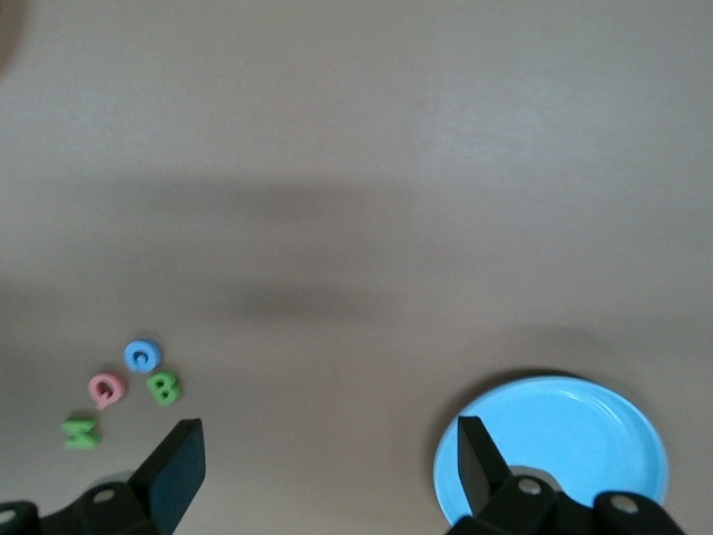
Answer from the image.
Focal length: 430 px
1. Which way is the blue plate at (x=568, y=428) from the fingertips, left or right, and how far? [centimeters]
right by 20.5
2. how far away is the blue plate at (x=568, y=428) from the camera in this shot
[centimeters] Digits only.
39.1
